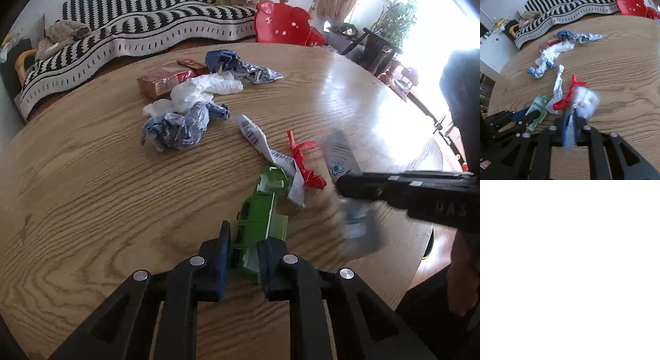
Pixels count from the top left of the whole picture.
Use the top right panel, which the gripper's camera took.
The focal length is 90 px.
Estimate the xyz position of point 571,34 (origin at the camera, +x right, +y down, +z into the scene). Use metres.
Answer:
(0.005, -0.149, 0.195)

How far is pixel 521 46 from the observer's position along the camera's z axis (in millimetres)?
919

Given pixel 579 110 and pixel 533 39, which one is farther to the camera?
pixel 533 39

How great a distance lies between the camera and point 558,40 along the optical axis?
0.761ft

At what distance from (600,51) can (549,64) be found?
130 mm

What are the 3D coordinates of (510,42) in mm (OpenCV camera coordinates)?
(-1155, -929, 1139)

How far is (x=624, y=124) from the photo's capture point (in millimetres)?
105

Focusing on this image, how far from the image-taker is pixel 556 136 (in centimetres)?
7.0

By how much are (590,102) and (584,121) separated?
4.7 centimetres

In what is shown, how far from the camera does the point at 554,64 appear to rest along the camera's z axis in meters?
0.201

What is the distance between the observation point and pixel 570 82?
0.178m

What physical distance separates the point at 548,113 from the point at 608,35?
0.874 ft

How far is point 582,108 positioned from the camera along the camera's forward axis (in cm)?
12.5

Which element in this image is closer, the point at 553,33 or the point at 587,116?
the point at 587,116

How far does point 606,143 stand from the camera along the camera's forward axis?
6.3 centimetres

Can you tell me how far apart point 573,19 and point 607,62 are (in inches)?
33.49

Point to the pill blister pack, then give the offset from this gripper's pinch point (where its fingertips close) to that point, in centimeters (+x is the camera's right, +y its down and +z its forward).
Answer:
(584, 102), offset (2.2, -1.9, 0.1)

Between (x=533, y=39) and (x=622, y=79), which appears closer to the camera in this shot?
(x=622, y=79)
